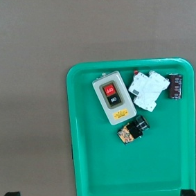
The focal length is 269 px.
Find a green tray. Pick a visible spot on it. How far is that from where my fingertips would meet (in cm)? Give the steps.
Where the fingertips would meet: at (102, 195), depth ~ 16.4 cm
Green tray: at (134, 192), depth ~ 62.1 cm
Forward = object depth - fingertip depth = 62.1 - 16.4 = 45.7 cm
Right of the fingertips ~ 4.6 cm
Down from the fingertips ~ 16.4 cm
Straight-line distance = sqrt(forward**2 + right**2 + down**2) = sqrt(45.7**2 + 4.6**2 + 16.4**2) = 48.8 cm
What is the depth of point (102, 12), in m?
0.554
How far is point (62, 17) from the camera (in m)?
0.555
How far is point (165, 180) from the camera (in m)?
0.620
